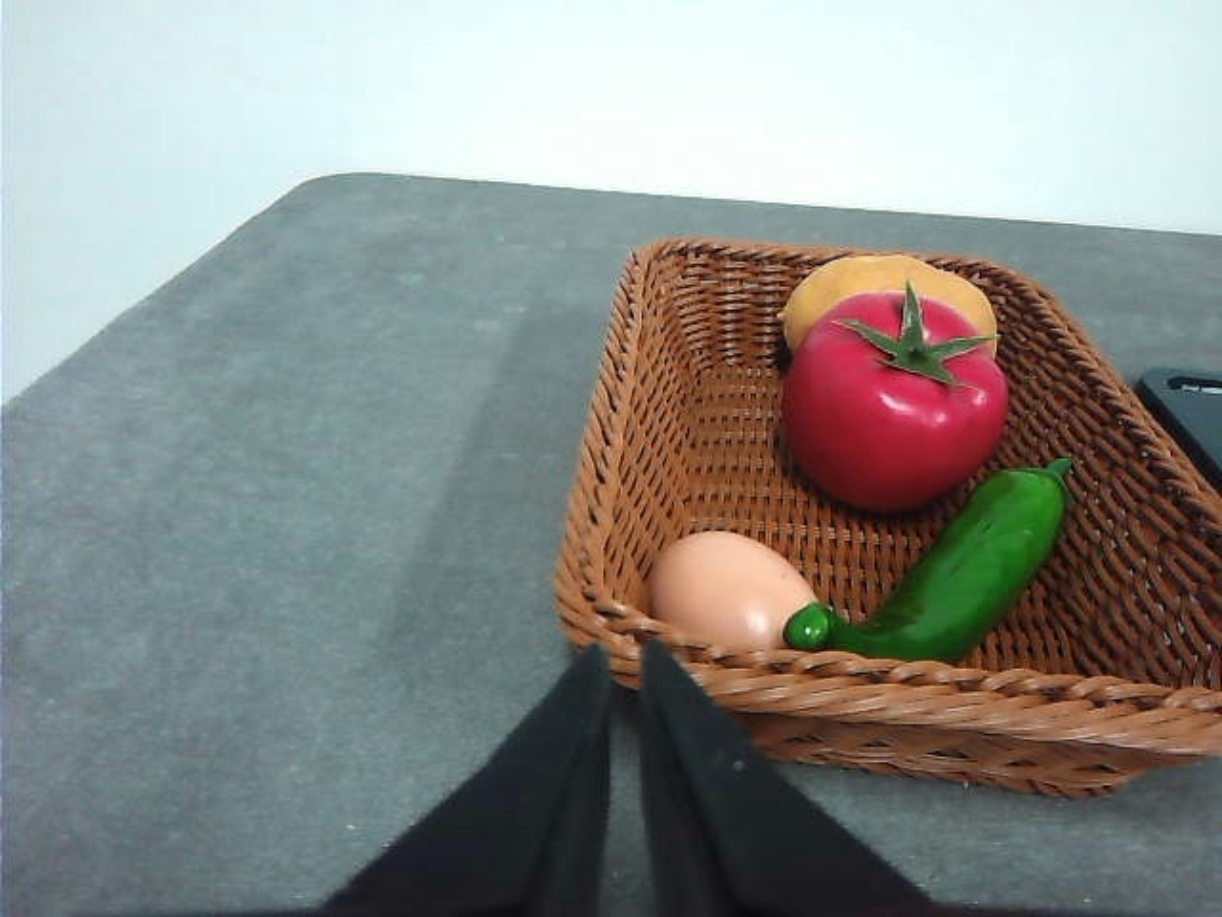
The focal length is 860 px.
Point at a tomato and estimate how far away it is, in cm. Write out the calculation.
Position in the image: (892, 405)
Edge pixels: (812, 480), (969, 323)
Apparent size = √((969 − 812)² + (480 − 323)²) = 222 px
Physical size ≈ 8.1 cm
Distance from the camera = focal length × physical size / apparent size = 860 × 8.1 / 222 = 31.4 cm
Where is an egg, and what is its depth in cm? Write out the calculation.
Position in the image: (722, 587)
Edge pixels: (655, 566), (795, 612)
Apparent size = √((795 − 655)² + (612 − 566)²) = 147 px
Physical size ≈ 4.5 cm
Distance from the camera = focal length × physical size / apparent size = 860 × 4.5 / 147 = 26.3 cm
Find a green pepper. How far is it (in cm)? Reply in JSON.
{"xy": [986, 554], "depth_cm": 27.6}
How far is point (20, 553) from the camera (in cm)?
30.8
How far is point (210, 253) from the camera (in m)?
0.556
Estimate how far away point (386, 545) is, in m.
0.323
